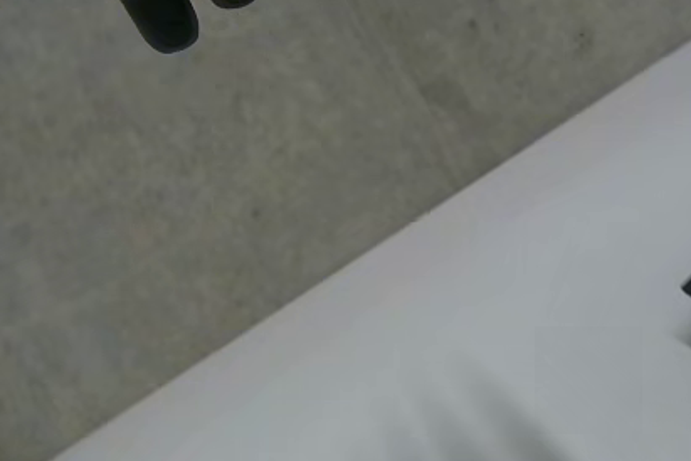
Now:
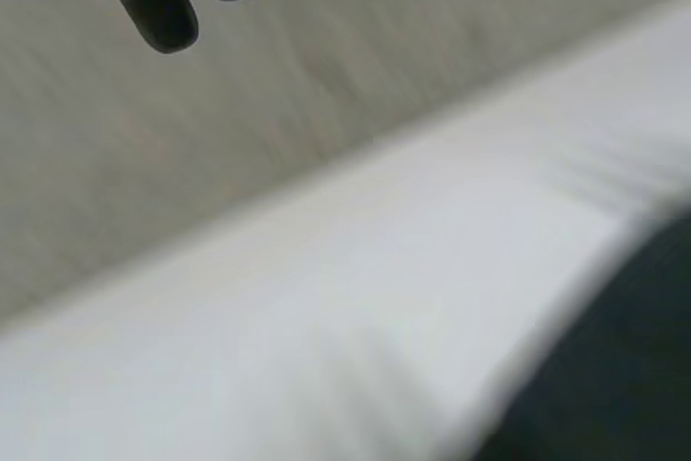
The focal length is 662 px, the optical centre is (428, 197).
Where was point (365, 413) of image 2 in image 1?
[537, 384]
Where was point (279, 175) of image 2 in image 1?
[414, 202]
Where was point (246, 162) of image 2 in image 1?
[382, 192]
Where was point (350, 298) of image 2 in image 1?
[503, 292]
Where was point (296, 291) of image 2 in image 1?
[448, 295]
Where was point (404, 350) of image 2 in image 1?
[566, 326]
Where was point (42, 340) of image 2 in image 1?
[218, 372]
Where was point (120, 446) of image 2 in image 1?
[304, 445]
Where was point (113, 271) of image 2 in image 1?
[272, 307]
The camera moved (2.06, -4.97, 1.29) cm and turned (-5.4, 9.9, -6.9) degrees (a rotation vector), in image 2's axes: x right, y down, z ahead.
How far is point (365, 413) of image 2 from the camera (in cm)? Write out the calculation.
Same point in image 1: (537, 384)
Lens distortion: small
Without the rotation = (537, 384) rotated by (5.4, -9.9, 6.9) degrees = (402, 321)
Disparity in y = 321 - 413 = -92 px
Pixels from centre = 321 - 197 = 124 px
Depth = (focal length * move down - pixels from centre * move ahead) / disparity = (662 * (-4.97) - 124 * 1.29) / (-92) = (-3290.14 - 159.96) / (-92) = -3450.1 / (-92) = 37.5 cm
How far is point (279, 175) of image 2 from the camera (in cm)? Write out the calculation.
Same point in image 1: (414, 202)
Lens distortion: small
Without the rotation = (414, 202) rotated by (5.4, -9.9, 6.9) degrees = (301, 130)
Disparity in y = 130 - 175 = -45 px
Pixels from centre = 130 - 197 = -67 px
Depth = (focal length * move down - pixels from centre * move ahead) / disparity = (662 * (-4.97) - (-67) * 1.29) / (-45) = (-3290.14 - (-86.43)) / (-45) = -3203.71 / (-45) = 71.2 cm
